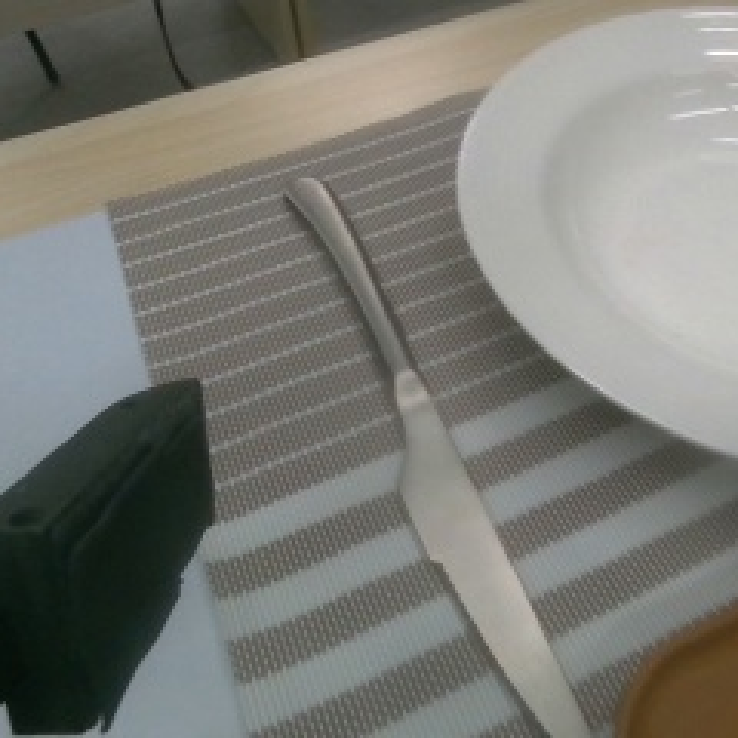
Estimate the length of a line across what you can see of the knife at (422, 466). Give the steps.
True span ≈ 1.8 cm
Opposite edges: (400, 478), (455, 451)
Apparent span = √((455 - 400)² + (478 - 451)²) = 61 px
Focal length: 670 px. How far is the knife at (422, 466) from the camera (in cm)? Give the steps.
Depth = focal length × true span / apparent span = 670 × 1.8 / 61 = 19.8 cm
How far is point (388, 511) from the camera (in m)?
0.192
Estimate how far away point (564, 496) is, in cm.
19.4
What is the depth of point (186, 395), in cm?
8.8
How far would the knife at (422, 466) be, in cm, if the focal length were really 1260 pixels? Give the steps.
Depth = focal length × true span / apparent span = 1260 × 1.8 / 61 = 37.2 cm
